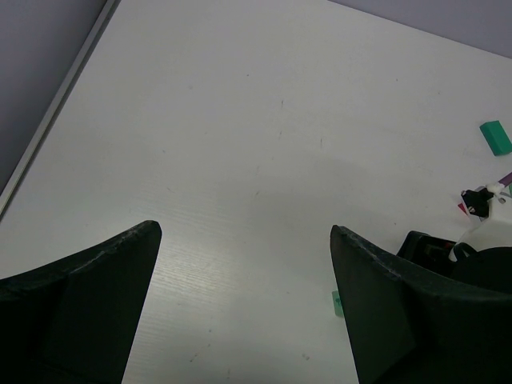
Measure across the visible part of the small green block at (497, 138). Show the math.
Actual size ≈ 6.1 cm
Edges: (488, 122), (505, 153)
Size in the image = √((505 − 488)² + (153 − 122)²) = 35 px
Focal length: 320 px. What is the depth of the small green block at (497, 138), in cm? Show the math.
Depth = focal length × actual size ÷ size in the image = 320 × 6.1 ÷ 35 = 55.8 cm
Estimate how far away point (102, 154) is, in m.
0.413
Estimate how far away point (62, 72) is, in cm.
46.9
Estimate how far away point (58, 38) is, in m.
0.455
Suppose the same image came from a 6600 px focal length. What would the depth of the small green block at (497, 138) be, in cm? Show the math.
Depth = focal length × actual size ÷ size in the image = 6600 × 6.1 ÷ 35 = 1150.3 cm
